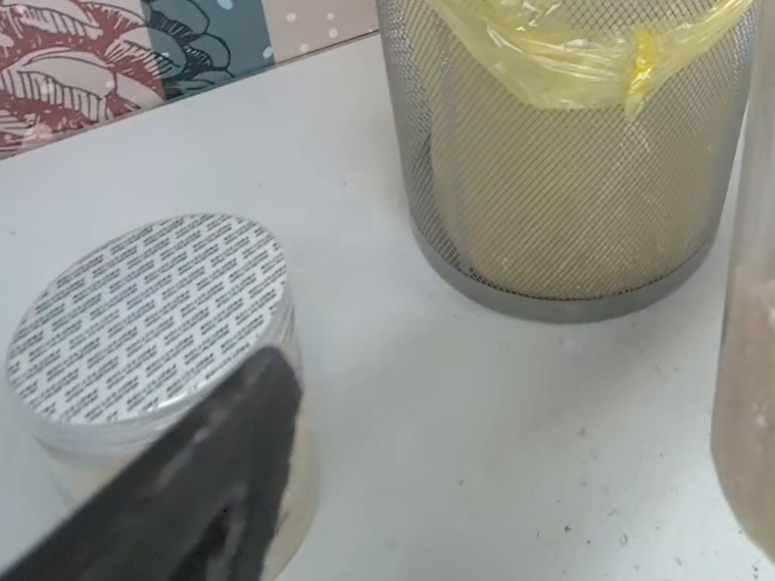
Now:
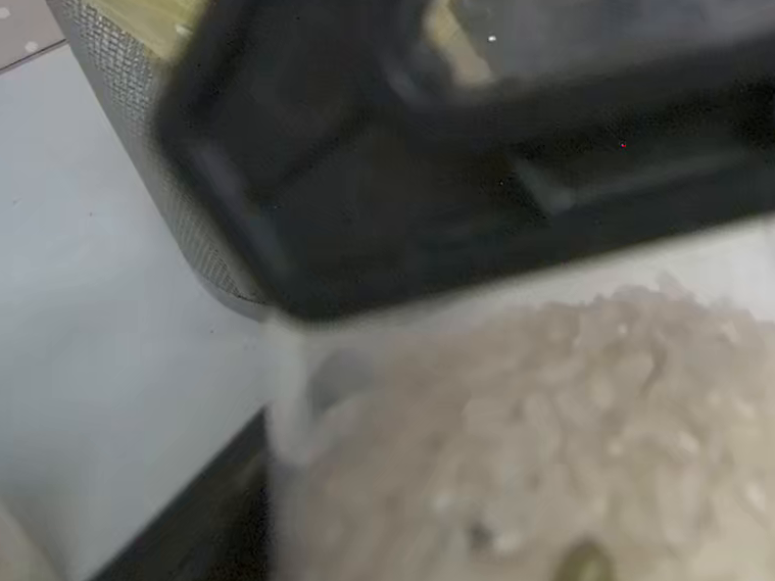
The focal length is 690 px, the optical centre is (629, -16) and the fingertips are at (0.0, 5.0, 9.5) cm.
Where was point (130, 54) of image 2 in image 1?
[427, 51]
